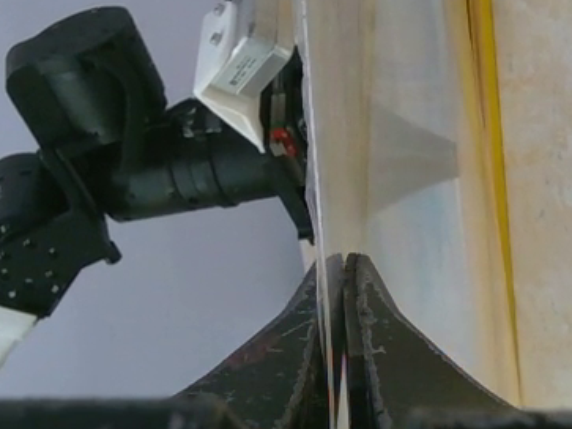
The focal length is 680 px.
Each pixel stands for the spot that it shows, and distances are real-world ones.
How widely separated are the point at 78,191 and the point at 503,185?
23.7cm

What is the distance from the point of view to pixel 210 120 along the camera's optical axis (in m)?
0.374

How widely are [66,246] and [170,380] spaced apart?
556 mm

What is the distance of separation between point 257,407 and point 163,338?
33.69 inches

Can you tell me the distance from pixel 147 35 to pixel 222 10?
0.544m

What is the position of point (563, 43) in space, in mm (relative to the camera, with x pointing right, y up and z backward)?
(129, 80, -302)

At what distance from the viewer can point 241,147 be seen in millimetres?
366

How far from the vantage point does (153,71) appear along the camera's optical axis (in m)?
0.368

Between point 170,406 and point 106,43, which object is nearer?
point 170,406

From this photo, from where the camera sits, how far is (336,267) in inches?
5.15

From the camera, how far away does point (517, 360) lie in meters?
0.410

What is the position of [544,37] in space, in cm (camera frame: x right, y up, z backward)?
(12.5, 8.6, -31.4)

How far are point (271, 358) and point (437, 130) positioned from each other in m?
0.324

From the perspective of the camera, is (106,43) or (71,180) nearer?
(106,43)

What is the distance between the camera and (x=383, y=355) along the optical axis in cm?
8.9

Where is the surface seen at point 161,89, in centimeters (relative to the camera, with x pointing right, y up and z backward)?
(-6.6, 6.8, -37.4)

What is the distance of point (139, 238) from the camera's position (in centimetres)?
87.0

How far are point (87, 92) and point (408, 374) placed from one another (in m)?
0.303

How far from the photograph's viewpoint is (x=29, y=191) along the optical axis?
1.278 feet

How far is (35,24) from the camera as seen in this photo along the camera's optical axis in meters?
0.796

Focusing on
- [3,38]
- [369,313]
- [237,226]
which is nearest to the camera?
[369,313]

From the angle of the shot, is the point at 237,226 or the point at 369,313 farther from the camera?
the point at 237,226

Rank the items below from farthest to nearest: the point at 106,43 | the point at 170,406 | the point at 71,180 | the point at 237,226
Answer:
1. the point at 237,226
2. the point at 71,180
3. the point at 106,43
4. the point at 170,406
